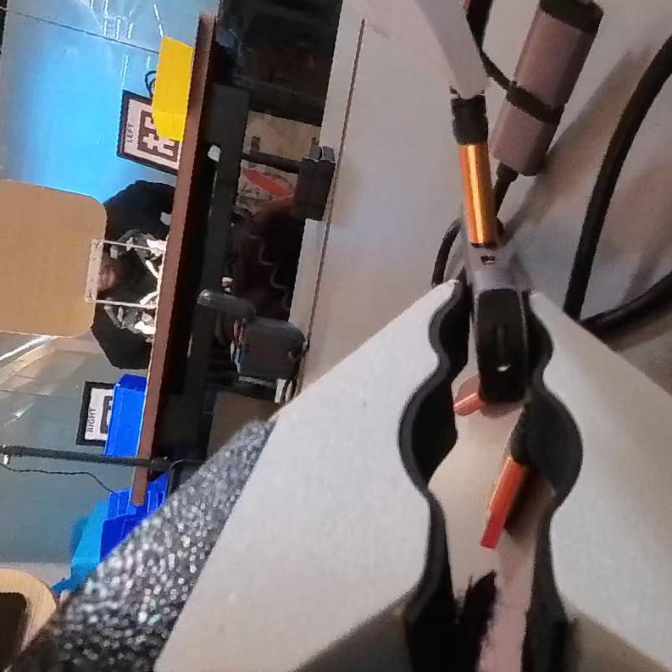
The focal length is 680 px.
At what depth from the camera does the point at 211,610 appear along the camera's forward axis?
2.88 inches

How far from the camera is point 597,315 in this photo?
0.142 metres

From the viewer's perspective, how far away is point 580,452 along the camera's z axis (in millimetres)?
84

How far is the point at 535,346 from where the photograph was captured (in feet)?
0.370
